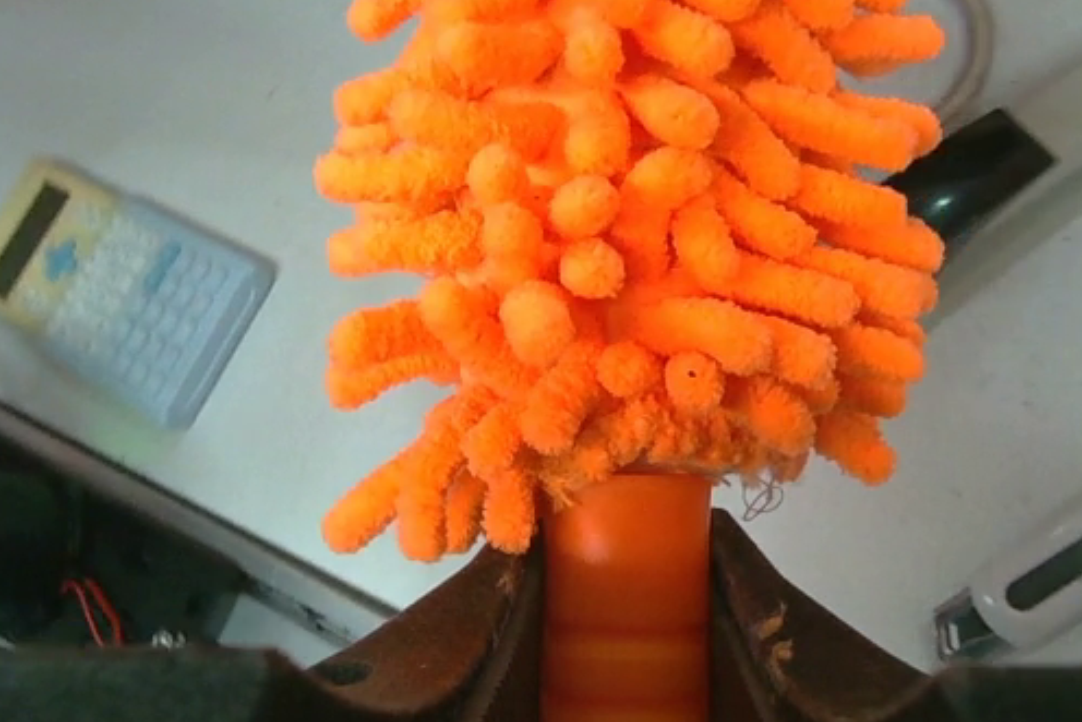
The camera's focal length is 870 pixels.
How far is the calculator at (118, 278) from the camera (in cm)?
39.0
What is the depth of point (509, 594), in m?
0.100
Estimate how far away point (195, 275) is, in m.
0.375
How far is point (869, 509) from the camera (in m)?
0.290
